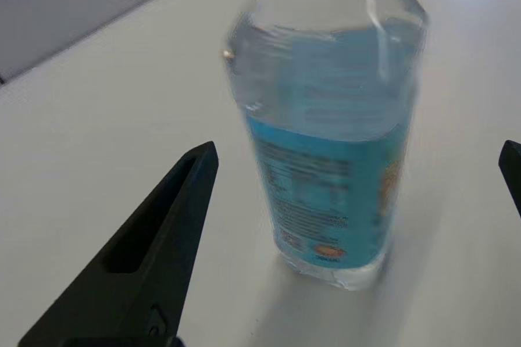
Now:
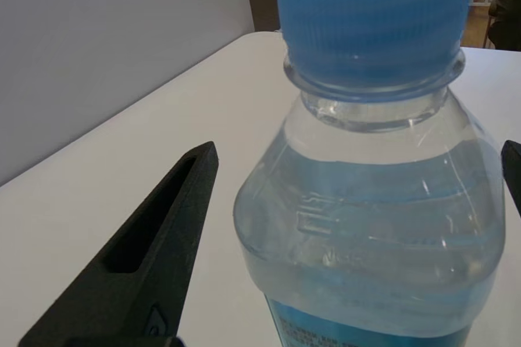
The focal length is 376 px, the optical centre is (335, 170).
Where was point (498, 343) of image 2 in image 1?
[442, 215]
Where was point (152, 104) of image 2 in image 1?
[154, 8]
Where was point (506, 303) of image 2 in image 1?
[456, 187]
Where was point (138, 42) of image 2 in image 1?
out of view
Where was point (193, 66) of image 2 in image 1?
out of view
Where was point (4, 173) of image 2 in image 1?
[18, 62]
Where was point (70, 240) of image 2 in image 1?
[84, 121]
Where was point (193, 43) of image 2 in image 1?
out of view
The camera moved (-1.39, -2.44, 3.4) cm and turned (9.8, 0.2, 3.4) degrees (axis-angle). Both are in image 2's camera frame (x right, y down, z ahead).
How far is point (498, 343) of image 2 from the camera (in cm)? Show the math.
Same point in image 1: (442, 215)
Lens distortion: small
Corrected for the turn = (442, 215) rotated by (-9.8, -0.2, -3.4) degrees = (449, 275)
Parallax in y = 275 - 343 = -68 px
Pixels from centre = 275 - 170 = 105 px
Depth = (focal length × move down - pixels from centre × move ahead) / parallax = (376 × (-2.44) - 105 × 3.4) / (-68) = (-917.44 - 357) / (-68) = -1274.44 / (-68) = 18.7 cm
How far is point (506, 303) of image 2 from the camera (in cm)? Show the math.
Same point in image 1: (456, 187)
Lens distortion: small
Corrected for the turn = (456, 187) rotated by (-9.8, -0.2, -3.4) degrees = (460, 245)
Parallax in y = 245 - 303 = -58 px
Pixels from centre = 245 - 170 = 75 px
Depth = (focal length × move down - pixels from centre × move ahead) / parallax = (376 × (-2.44) - 75 × 3.4) / (-58) = (-917.44 - 255) / (-58) = -1172.44 / (-58) = 20.2 cm
